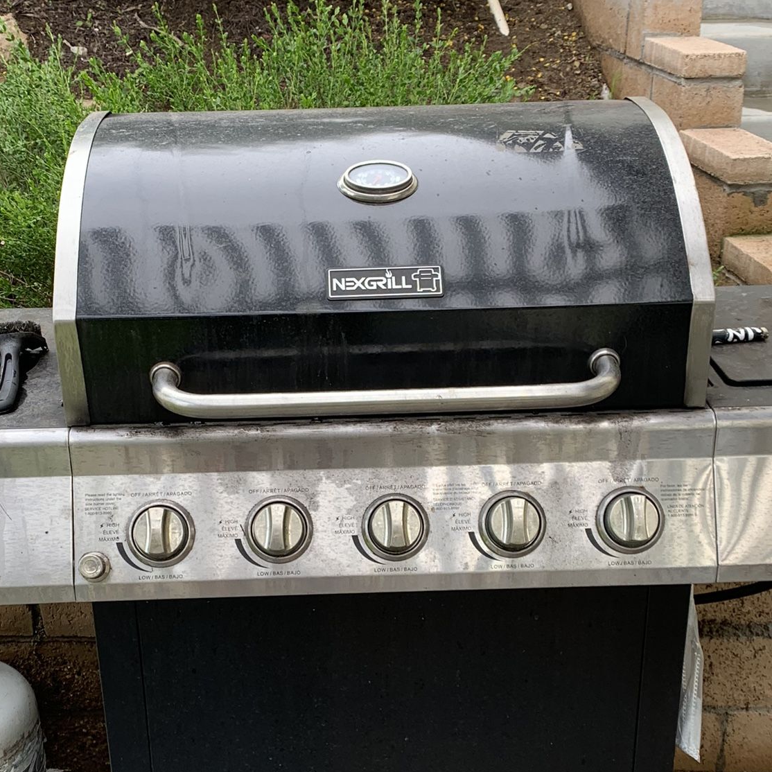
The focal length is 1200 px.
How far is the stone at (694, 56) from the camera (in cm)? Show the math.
Opposite edges: (642, 55), (746, 58)
Real span: about 32.4 cm
Apparent span = sqrt((746 - 642)^2 + (58 - 55)^2) = 104 px
Distance from the camera = focal length * real span / apparent span = 1200 * 32.4 / 104 = 373.8 cm
